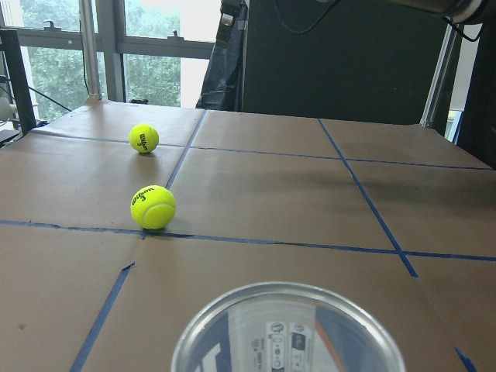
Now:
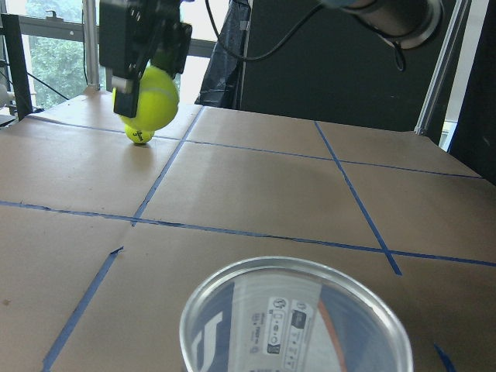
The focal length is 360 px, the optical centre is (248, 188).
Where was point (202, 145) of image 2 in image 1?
[207, 151]
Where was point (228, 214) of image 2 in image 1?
[237, 222]
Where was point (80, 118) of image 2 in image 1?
[83, 130]
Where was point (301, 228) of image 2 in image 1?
[313, 232]
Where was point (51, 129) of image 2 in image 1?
[55, 142]
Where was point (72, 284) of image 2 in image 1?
[86, 304]
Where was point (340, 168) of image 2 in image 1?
[348, 167]
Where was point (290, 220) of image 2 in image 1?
[300, 225]
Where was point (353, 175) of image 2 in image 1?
[361, 174]
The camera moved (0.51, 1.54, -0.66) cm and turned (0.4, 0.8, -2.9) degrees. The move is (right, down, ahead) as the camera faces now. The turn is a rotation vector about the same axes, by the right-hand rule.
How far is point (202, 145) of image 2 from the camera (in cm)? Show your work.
In image 1: (207, 151)
Lens distortion: small
Without the rotation = (207, 151) rotated by (-0.4, -0.8, 2.9) degrees = (204, 151)
Shift in y = 151 - 145 = 6 px, too small to triangulate
Estimated depth ≈ 91.3 cm
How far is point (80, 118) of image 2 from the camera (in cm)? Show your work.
In image 1: (83, 130)
Lens distortion: small
Without the rotation = (83, 130) rotated by (-0.4, -0.8, 2.9) degrees = (80, 124)
Shift in y = 124 - 118 = 6 px, too small to triangulate
Estimated depth ≈ 96.8 cm
